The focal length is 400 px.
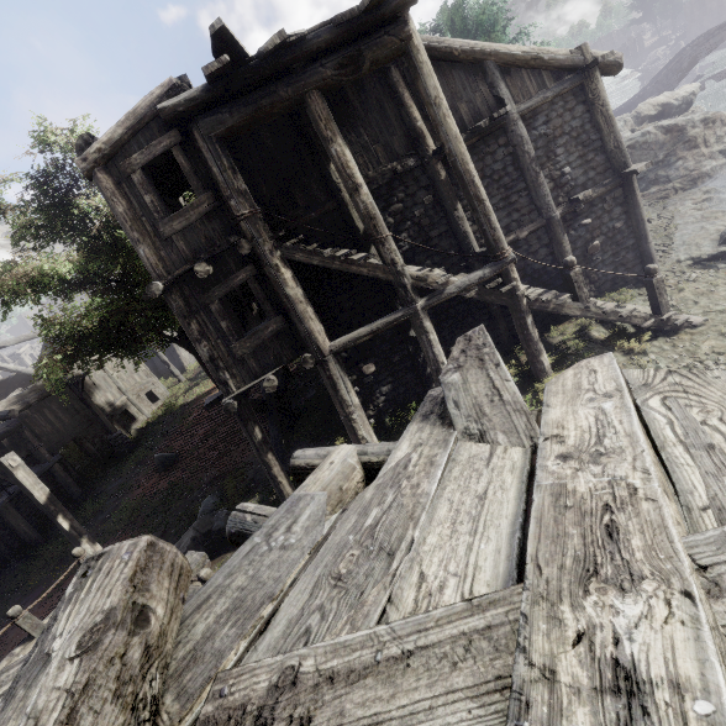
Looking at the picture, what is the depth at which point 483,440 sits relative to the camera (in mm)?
2521

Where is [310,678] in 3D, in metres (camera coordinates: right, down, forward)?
(-0.17, 1.03, 1.32)

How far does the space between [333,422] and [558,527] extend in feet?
37.4

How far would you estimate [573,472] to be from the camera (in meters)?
1.81

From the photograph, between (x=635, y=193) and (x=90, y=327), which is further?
(x=90, y=327)

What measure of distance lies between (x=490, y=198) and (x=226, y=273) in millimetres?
7349

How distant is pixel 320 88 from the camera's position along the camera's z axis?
7.54 meters

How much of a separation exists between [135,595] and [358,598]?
0.84 meters

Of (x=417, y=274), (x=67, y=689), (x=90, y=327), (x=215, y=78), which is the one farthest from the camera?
(x=90, y=327)

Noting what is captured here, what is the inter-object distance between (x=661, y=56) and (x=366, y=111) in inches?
3955

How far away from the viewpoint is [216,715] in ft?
4.30

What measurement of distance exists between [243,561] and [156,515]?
14.1m

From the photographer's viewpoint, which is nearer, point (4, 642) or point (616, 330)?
point (616, 330)

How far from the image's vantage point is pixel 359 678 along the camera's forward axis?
1259mm

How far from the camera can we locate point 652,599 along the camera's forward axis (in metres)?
1.13

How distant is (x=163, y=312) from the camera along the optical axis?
45.5 ft

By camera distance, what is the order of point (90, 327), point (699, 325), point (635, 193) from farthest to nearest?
point (90, 327) → point (635, 193) → point (699, 325)

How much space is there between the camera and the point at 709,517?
146 cm

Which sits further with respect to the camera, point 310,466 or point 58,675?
point 310,466

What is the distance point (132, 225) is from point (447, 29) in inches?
1213

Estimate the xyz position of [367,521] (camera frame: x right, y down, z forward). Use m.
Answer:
(0.02, 0.84, 2.12)

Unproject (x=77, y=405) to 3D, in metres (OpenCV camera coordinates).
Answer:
(-15.69, 2.32, 21.46)

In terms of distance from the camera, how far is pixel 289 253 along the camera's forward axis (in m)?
8.28
